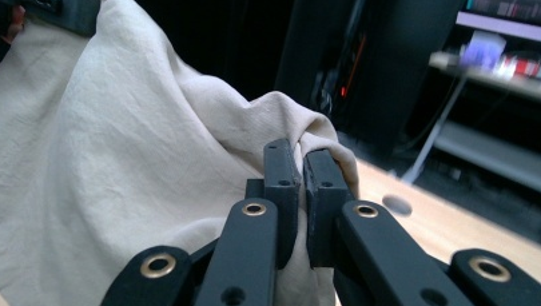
camera to the point at (355,247) longer than camera to the cloth @ (120,155)? Answer: nope
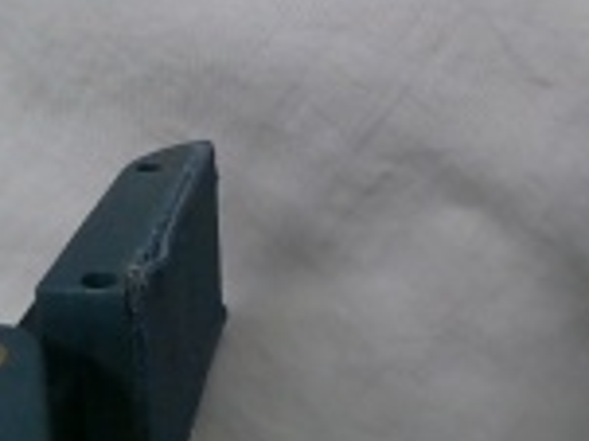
camera to the point at (76,161) longer than camera to the point at (111,247)? Answer: yep
